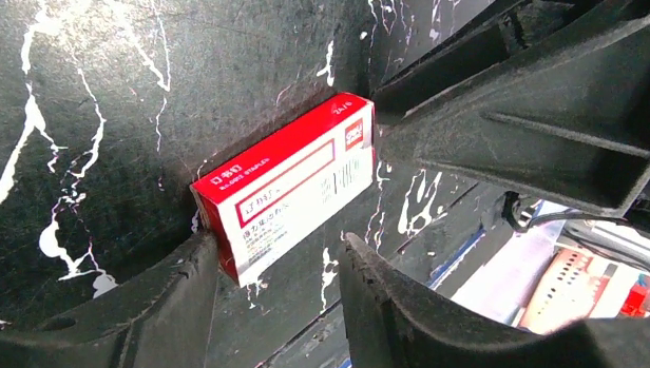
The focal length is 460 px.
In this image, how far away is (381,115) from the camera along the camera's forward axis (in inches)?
7.35

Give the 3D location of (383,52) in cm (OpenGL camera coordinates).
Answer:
(2.2, 5.1, -18.0)

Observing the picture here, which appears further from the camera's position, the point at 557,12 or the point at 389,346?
the point at 557,12

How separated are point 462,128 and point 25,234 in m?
0.129

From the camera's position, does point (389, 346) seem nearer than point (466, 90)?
Yes

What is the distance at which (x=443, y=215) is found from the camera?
312 millimetres

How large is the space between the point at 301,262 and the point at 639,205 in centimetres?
35.3

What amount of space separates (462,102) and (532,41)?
0.151 ft

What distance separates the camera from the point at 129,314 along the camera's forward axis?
0.251ft

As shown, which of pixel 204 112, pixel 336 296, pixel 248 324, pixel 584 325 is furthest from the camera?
pixel 336 296

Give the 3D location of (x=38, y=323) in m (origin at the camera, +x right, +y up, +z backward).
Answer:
(-0.075, -0.036, -0.112)

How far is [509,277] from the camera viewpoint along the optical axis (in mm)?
601

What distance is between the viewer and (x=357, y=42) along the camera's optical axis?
165 millimetres

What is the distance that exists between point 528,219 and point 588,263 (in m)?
0.451

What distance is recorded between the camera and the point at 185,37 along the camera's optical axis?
0.365 feet

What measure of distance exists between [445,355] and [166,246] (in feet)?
0.335

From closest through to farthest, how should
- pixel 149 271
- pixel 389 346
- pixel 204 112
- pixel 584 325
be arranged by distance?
pixel 584 325
pixel 389 346
pixel 149 271
pixel 204 112

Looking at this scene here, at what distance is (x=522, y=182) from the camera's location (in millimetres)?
160

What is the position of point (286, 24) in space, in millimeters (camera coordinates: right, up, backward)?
(-12, 48, -136)

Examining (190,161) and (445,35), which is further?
(445,35)

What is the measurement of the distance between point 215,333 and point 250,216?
0.205ft

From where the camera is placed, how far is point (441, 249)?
1.109 ft

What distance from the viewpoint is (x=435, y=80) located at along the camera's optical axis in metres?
0.178
